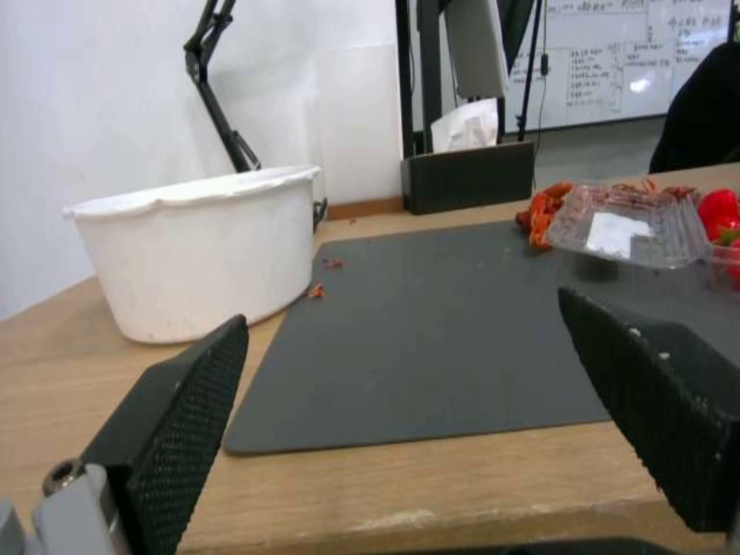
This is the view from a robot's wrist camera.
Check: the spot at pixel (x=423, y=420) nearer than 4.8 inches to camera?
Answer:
No
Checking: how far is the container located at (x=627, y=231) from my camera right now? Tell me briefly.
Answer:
The camera is 14.0 inches from the container located at (x=627, y=231).
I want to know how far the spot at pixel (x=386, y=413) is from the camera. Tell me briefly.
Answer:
The camera is 8.5 inches from the spot at pixel (x=386, y=413).
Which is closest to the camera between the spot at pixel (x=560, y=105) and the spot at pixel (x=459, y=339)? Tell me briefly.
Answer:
It looks like the spot at pixel (x=459, y=339) is nearer.
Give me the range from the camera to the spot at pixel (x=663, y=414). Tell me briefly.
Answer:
3.0 inches.
